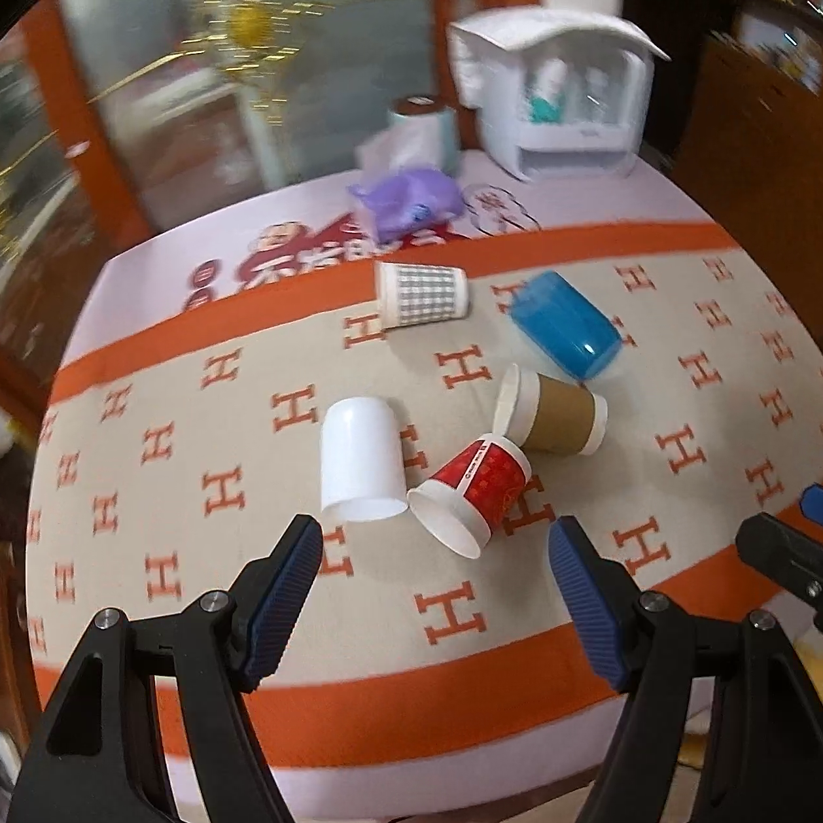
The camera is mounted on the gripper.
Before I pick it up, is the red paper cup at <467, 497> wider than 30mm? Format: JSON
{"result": true}
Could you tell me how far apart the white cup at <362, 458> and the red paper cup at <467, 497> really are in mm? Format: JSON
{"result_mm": 87}
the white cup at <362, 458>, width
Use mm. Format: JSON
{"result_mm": 66}
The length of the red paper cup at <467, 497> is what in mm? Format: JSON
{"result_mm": 97}
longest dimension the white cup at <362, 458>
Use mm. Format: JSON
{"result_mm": 105}
